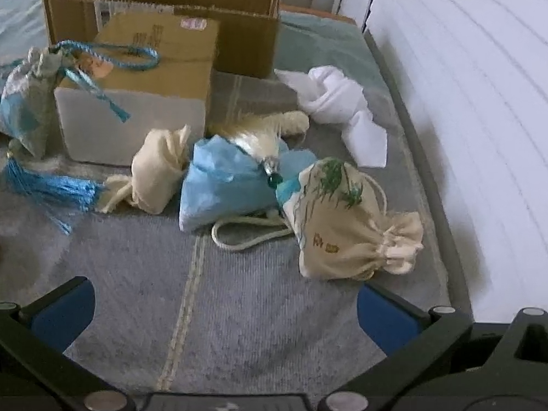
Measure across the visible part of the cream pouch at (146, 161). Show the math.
True size: about 4.7 cm
Edges: (140, 209), (151, 129)
Size in the image = sqrt((151 - 140)^2 + (209 - 129)^2) = 81 px
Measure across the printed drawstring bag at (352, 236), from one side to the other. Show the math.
True size: about 6.1 cm
Edges: (352, 279), (354, 166)
Size in the image = sqrt((354 - 352)^2 + (279 - 166)^2) = 113 px
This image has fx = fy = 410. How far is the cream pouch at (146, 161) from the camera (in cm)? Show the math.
Distance = focal length * true size / size in the image = 410 * 4.7 / 81 = 23.8 cm
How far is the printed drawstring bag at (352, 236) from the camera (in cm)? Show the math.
Distance = focal length * true size / size in the image = 410 * 6.1 / 113 = 22.1 cm
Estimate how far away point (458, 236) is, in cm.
25.7
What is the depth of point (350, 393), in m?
0.058
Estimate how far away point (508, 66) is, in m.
0.211
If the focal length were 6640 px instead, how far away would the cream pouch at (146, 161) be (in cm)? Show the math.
Distance = focal length * true size / size in the image = 6640 * 4.7 / 81 = 385.3 cm
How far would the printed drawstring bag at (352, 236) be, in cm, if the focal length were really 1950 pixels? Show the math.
Distance = focal length * true size / size in the image = 1950 * 6.1 / 113 = 105.3 cm
